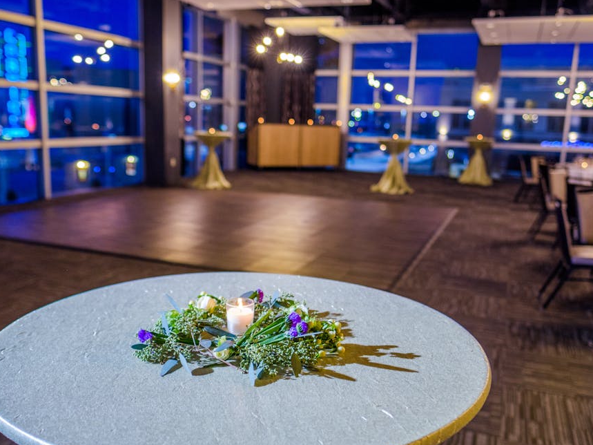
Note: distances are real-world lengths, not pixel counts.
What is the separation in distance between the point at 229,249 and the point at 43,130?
4288 mm

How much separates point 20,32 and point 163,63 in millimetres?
2482

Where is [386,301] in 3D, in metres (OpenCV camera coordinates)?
(0.28, 0.25, 1.78)

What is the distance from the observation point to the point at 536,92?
13.2 meters

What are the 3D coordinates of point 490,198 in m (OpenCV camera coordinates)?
(3.52, -0.43, 10.30)

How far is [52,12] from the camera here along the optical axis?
8250 mm

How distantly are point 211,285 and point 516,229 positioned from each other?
6285mm

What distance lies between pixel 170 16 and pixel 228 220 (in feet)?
15.3

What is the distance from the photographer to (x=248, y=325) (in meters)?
1.42

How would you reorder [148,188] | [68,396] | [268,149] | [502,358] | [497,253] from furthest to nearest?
[268,149] > [148,188] > [497,253] > [502,358] > [68,396]

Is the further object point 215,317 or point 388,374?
point 215,317

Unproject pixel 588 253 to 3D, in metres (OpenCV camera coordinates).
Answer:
(2.06, 0.22, 4.01)

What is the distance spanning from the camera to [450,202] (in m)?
9.58

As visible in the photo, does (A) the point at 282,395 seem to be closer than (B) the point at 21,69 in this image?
Yes

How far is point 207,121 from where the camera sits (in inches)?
506

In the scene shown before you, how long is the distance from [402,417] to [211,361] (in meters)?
0.46

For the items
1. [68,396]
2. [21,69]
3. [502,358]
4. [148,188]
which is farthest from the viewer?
[148,188]

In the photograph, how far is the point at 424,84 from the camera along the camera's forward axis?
14.2 meters

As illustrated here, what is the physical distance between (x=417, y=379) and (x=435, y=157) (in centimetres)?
1353

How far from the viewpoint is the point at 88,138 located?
8940mm

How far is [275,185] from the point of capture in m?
11.0

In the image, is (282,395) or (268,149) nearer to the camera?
(282,395)

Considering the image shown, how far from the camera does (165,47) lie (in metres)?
9.75
